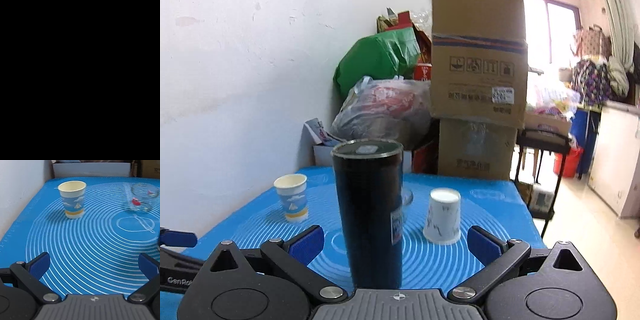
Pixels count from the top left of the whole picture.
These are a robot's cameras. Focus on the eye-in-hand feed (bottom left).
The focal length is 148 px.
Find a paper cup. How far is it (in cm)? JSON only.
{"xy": [72, 199], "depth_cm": 35.6}
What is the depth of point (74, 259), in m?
0.283
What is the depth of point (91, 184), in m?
0.591
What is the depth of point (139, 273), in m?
0.249
